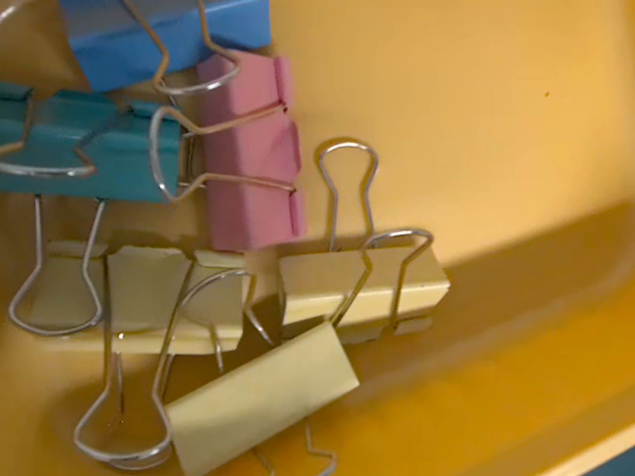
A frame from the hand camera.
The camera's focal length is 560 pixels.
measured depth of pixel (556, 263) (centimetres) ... 20.1
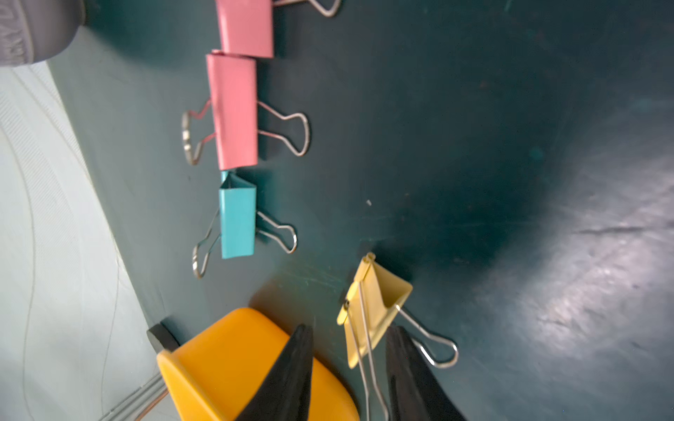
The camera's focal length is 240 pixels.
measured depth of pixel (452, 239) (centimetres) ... 9.6
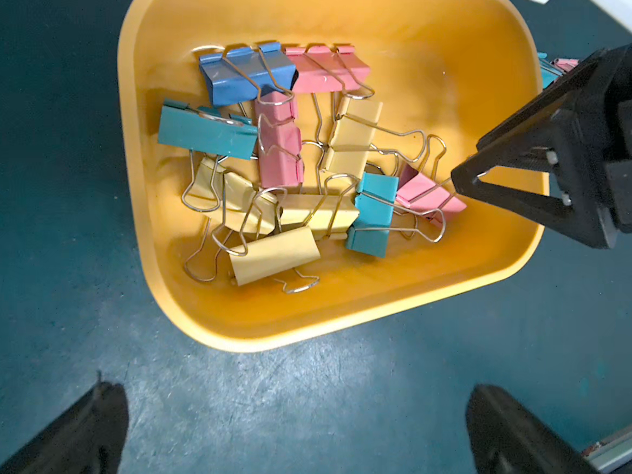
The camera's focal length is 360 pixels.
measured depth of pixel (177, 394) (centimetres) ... 21.3
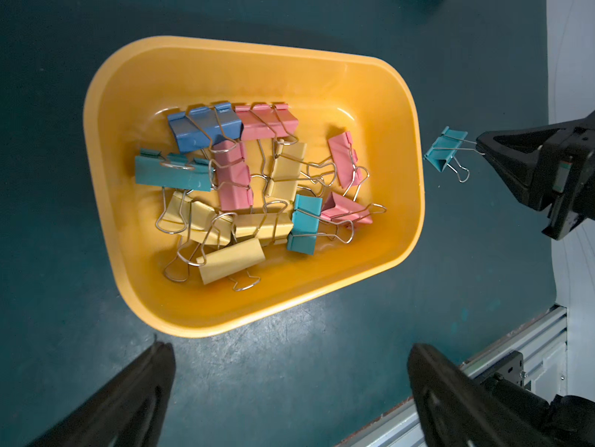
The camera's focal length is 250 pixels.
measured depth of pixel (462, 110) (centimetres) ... 34.9
